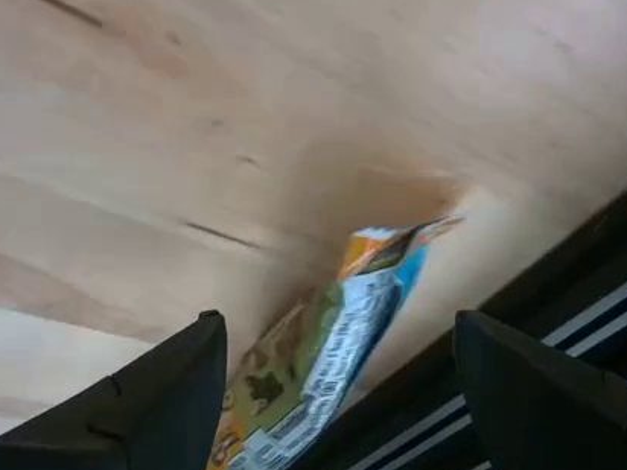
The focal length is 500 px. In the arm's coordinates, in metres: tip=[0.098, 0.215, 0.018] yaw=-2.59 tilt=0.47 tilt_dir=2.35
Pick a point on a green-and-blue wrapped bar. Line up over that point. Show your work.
Green-and-blue wrapped bar: pixel (317, 355)
Where the gripper would land: (350, 320)
Offset right in the picture ≈ -0.007 m
Offset up in the picture ≈ -0.012 m
Picture right, in the arm's axes = (cos(yaw), sin(yaw)) = (cos(-2.59), sin(-2.59)) = (-0.852, -0.524)
Picture up, in the arm's axes = (-sin(yaw), cos(yaw)) = (0.524, -0.852)
Move = offset right · picture right + offset up · picture up = -0.007 · (-0.852, -0.524) + (-0.012) · (0.524, -0.852) = (0.000, 0.014) m
New position = tip + move = (0.098, 0.215) + (0.000, 0.014) = (0.098, 0.229) m
Distance to move = √(0.000² + 0.014²) = 0.014 m
Already lined up (within 0.02 m)? 0.014 < 0.02, so yes
